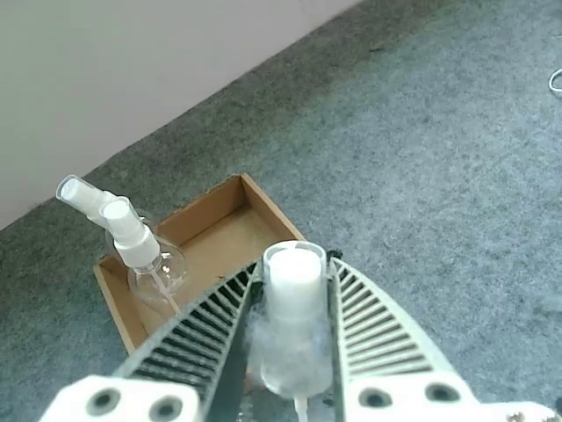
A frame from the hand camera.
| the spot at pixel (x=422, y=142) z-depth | 15.7 inches |
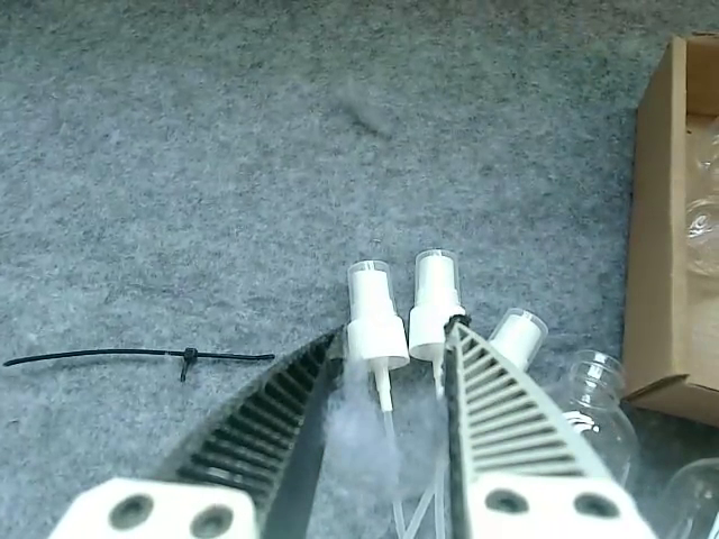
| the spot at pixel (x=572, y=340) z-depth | 8.0 inches |
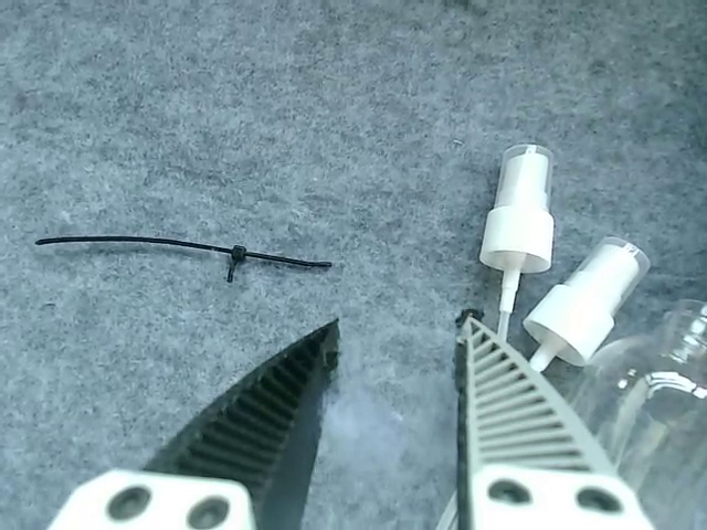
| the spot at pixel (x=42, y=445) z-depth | 6.9 inches |
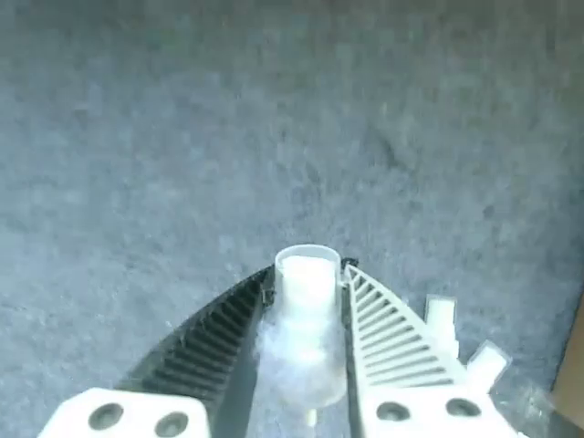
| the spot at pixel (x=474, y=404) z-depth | 2.9 inches |
